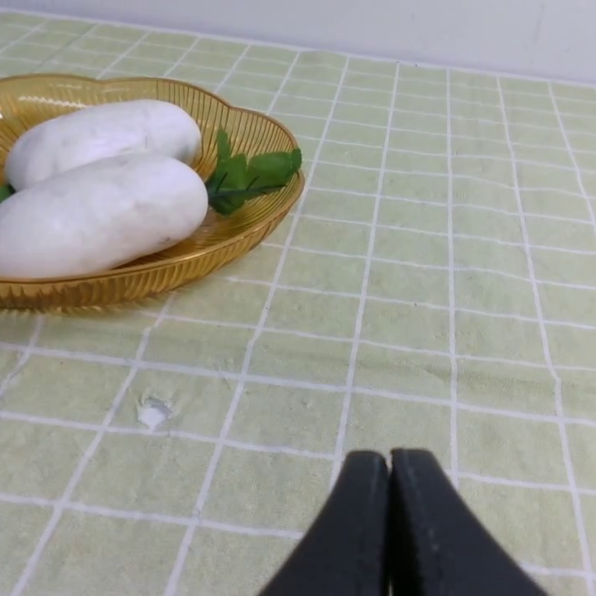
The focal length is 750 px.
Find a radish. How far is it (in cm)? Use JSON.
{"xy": [104, 131], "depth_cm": 42.5}
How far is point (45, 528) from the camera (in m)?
0.27
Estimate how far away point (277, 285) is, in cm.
40.5
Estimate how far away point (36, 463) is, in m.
0.29
